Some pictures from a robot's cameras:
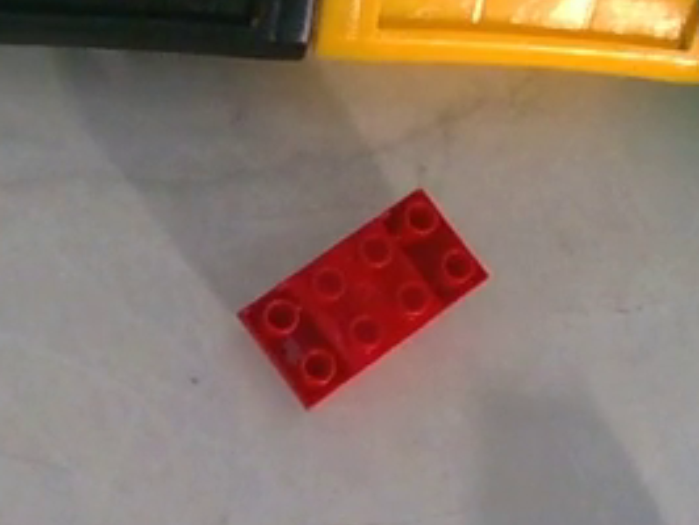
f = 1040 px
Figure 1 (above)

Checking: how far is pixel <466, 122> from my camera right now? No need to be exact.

approximately 324 mm

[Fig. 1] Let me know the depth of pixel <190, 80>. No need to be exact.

approximately 307 mm

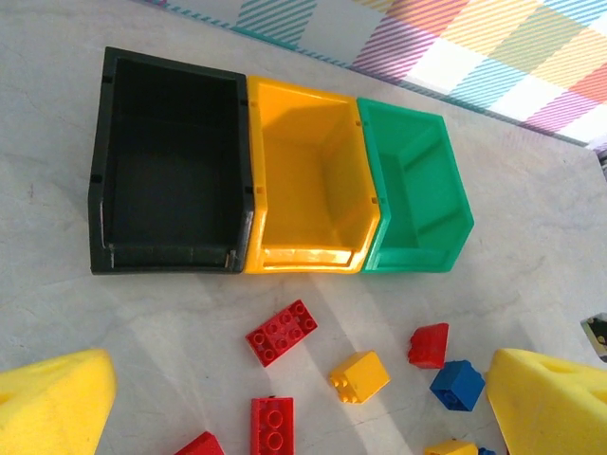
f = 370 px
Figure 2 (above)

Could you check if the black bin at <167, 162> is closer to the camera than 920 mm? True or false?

true

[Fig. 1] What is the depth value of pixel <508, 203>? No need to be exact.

approximately 319 mm

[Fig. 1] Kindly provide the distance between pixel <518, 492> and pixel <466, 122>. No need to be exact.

approximately 112 mm

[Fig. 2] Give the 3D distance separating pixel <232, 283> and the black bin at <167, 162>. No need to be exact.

approximately 138 mm

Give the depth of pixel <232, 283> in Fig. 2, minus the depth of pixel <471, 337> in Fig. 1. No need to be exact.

52 mm

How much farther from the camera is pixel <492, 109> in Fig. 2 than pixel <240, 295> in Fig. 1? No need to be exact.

350 mm

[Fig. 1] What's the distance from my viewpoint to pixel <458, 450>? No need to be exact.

approximately 291 mm

